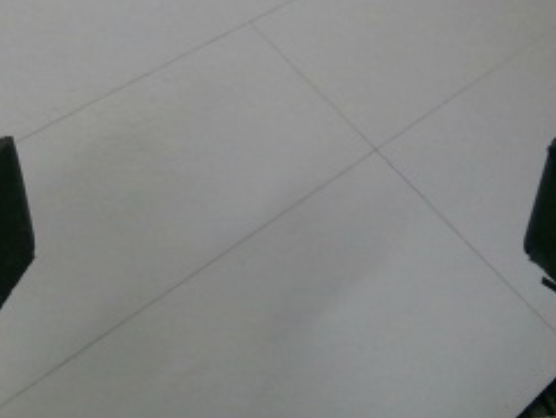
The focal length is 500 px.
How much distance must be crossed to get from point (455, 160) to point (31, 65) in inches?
7.79

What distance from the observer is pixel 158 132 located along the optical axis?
216mm

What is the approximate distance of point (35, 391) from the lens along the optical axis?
166mm

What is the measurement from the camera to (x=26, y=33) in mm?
233

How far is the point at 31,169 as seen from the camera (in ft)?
0.661

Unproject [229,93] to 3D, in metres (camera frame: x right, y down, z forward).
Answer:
(-0.022, -0.053, 0.228)

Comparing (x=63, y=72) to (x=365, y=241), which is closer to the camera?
(x=365, y=241)

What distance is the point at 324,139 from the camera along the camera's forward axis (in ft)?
0.729

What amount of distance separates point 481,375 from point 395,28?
16.7 centimetres

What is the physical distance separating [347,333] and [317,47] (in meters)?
0.138

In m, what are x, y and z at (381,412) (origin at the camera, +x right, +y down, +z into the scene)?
(0.035, 0.070, 0.175)

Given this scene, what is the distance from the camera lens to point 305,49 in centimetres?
24.4

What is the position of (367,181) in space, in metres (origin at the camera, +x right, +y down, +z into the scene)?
(0.038, -0.012, 0.215)

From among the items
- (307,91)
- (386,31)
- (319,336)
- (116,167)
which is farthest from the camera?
(386,31)

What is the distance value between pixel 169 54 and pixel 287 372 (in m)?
0.154

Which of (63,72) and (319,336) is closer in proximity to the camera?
(319,336)

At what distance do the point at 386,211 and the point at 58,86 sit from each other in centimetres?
15.6

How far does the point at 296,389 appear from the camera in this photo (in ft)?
0.575

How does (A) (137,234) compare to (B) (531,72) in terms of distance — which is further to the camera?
(B) (531,72)

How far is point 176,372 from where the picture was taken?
173 millimetres

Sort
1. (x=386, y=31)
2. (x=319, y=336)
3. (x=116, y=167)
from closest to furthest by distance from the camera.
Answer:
(x=319, y=336) → (x=116, y=167) → (x=386, y=31)

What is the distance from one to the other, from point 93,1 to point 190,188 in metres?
0.119

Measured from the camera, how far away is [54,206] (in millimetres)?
195
